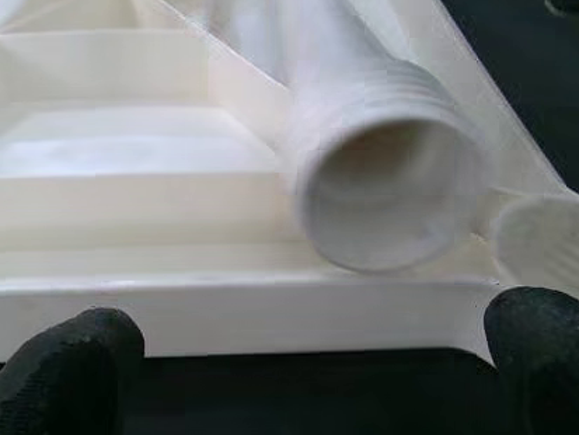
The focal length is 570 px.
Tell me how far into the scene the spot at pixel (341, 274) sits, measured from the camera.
approximately 0.139 metres
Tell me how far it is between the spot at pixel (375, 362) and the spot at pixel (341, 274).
approximately 0.038 metres
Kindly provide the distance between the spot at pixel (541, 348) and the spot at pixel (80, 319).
approximately 0.069 metres
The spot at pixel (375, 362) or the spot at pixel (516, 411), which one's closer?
the spot at pixel (516, 411)
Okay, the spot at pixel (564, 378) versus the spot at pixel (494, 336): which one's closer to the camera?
the spot at pixel (564, 378)
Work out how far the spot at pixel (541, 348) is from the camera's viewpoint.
approximately 0.080 metres
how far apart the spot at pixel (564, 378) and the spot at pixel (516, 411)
approximately 0.016 metres
